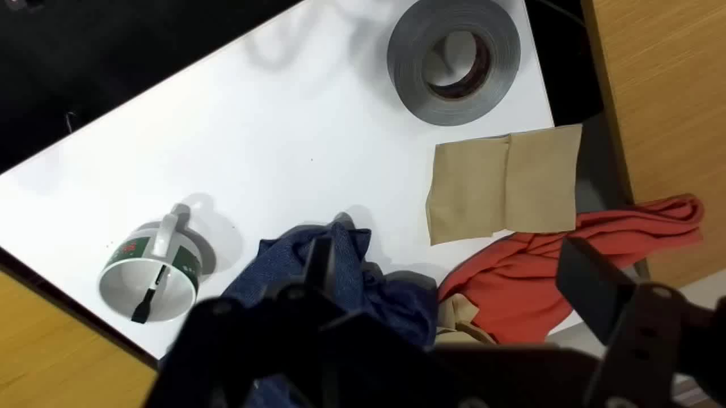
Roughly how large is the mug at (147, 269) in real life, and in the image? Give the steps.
True size ≈ 13.2 cm
Endpoints: (127, 238), (178, 316)
Apparent size = √((178 - 127)² + (316 - 238)²) = 93 px
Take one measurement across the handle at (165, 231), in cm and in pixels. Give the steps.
True size ≈ 6.2 cm
Endpoints: (157, 257), (171, 213)
Apparent size = √((171 - 157)² + (257 - 213)²) = 46 px
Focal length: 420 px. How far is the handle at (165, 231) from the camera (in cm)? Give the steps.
Distance = focal length × true size / apparent size = 420 × 6.2 / 46 = 56.6 cm
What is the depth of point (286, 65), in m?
0.50
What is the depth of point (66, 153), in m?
0.51
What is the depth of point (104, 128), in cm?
50.3
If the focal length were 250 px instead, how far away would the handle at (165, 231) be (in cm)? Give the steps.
Distance = focal length × true size / apparent size = 250 × 6.2 / 46 = 33.7 cm
